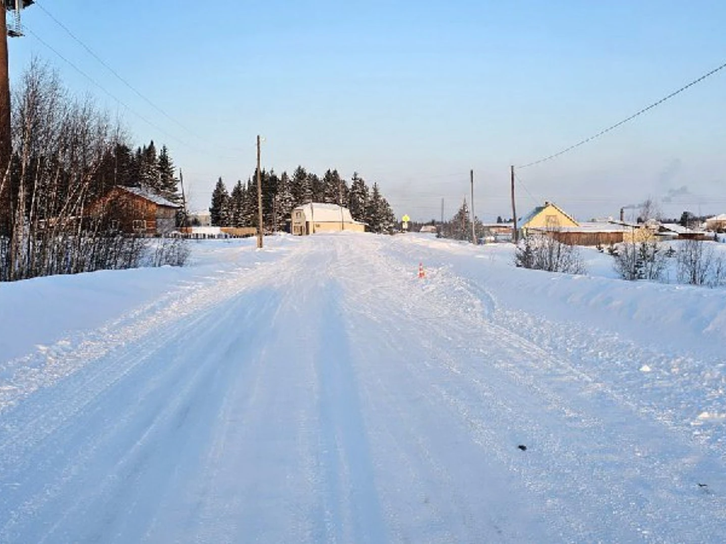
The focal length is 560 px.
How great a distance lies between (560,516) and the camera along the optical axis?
3.53 meters

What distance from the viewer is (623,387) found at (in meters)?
6.41

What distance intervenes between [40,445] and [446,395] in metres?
3.83

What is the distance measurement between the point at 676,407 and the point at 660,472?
1.81 metres

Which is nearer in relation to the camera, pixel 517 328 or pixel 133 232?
pixel 517 328

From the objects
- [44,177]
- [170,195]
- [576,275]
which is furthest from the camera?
[170,195]

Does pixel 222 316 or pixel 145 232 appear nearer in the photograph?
pixel 222 316

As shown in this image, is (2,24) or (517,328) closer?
(517,328)

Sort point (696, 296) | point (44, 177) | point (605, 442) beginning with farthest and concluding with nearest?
point (44, 177) → point (696, 296) → point (605, 442)

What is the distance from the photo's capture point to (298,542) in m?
3.29

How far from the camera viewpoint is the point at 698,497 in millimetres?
3752

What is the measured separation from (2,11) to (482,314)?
26.5 m

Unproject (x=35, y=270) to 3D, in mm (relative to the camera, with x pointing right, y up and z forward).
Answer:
(-10605, 57, 18885)

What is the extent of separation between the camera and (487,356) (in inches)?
318

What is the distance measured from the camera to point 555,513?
3.57 meters

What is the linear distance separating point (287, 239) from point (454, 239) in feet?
73.2

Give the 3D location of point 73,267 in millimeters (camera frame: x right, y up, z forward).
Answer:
(-10347, 172, 20765)

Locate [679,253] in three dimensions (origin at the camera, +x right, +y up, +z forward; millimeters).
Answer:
(17357, 1008, 30034)

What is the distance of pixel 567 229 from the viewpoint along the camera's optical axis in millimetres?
72342

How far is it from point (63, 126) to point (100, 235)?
15.2 ft

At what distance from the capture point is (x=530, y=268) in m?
25.5

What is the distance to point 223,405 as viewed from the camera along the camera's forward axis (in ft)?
19.2

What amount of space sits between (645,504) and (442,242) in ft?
162
